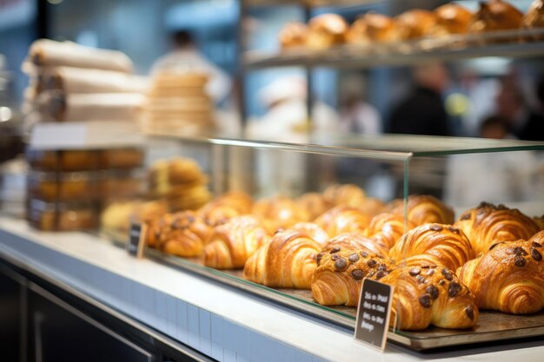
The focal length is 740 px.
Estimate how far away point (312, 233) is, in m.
1.958
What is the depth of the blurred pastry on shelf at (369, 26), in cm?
347.9
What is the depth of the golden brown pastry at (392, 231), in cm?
182.3
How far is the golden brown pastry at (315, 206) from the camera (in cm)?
258.4
